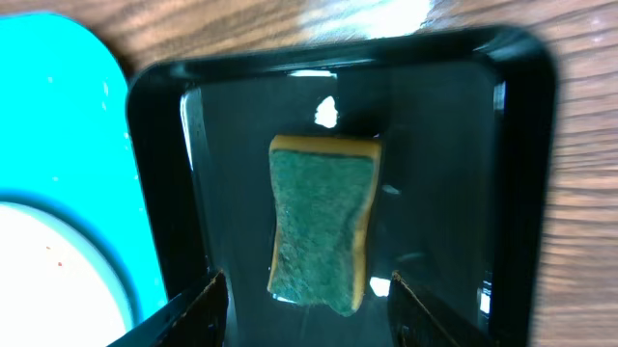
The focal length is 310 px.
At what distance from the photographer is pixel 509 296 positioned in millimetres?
158

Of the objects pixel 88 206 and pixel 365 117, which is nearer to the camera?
pixel 365 117

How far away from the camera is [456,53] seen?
15.0 cm

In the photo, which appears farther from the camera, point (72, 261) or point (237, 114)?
point (72, 261)

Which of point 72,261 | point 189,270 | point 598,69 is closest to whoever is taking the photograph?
point 598,69

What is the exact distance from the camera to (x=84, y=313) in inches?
9.55

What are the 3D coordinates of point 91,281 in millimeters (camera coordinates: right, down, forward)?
(-161, 82, 233)

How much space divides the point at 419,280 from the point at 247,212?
0.112 meters

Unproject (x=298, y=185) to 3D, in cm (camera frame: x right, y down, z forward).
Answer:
(-0.4, 0.7, 15.6)

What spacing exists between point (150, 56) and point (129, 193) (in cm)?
9.0

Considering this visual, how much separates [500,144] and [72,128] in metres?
0.255

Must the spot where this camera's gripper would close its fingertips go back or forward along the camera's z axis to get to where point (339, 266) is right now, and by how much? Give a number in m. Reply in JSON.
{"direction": "forward", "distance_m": 0.069}

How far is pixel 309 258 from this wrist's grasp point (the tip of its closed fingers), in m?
0.072

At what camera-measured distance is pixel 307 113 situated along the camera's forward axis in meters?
0.173

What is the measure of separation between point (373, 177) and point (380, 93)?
1.83 inches

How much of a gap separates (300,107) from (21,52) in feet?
0.596

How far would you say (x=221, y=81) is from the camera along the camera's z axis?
0.581 feet

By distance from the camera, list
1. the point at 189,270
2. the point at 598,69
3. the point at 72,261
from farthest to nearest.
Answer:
1. the point at 72,261
2. the point at 189,270
3. the point at 598,69

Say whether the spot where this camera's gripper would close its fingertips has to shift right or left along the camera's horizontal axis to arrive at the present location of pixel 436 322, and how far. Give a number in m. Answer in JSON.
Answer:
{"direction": "right", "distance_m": 0.026}

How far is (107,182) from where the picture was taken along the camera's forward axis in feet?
0.686

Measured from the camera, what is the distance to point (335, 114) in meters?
0.170

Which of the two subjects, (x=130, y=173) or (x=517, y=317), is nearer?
(x=517, y=317)

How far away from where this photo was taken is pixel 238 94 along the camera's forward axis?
0.177 meters

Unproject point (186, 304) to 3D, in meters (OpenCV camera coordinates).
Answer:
(-0.027, 0.029, 0.069)

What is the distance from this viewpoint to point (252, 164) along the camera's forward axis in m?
0.186

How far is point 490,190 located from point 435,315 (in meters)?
0.124

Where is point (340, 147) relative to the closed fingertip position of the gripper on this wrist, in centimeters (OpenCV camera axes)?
(1.7, -4.7, 5.9)
